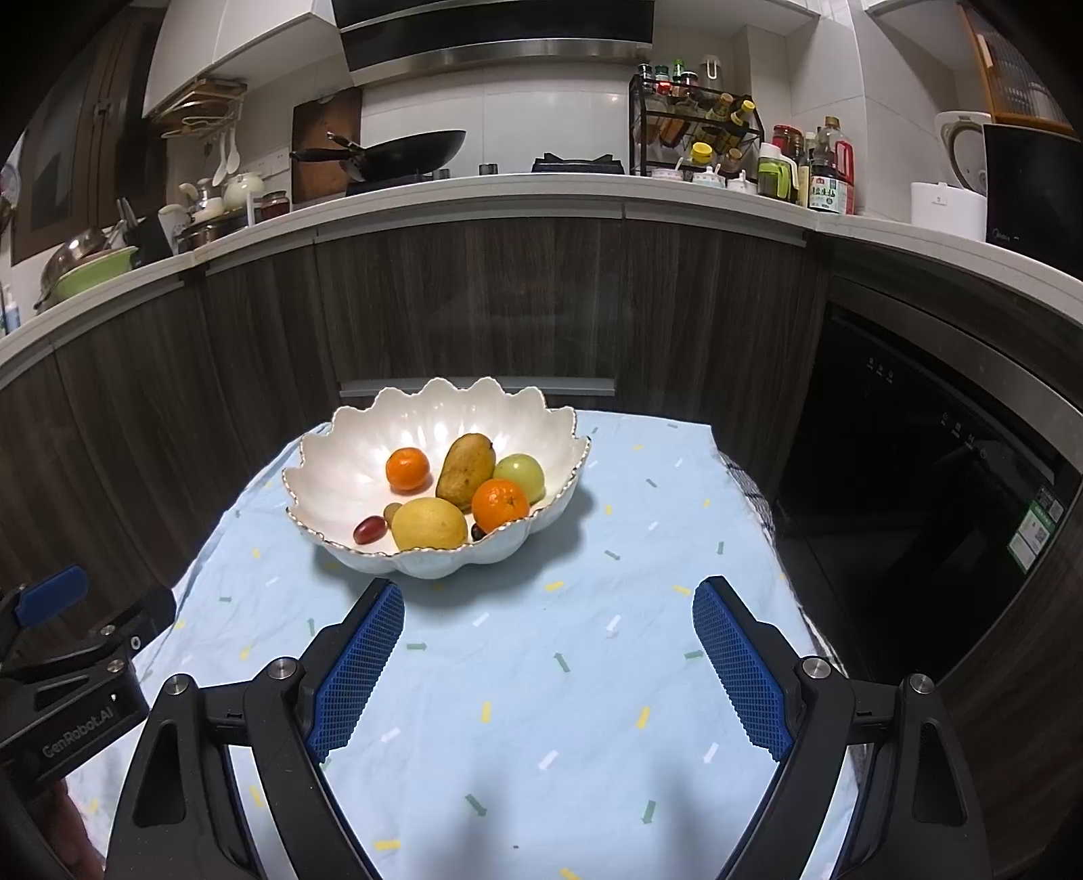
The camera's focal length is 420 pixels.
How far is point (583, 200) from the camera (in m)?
0.598
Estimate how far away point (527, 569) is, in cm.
32.8
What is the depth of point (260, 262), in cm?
64.5
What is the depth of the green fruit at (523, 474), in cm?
38.0
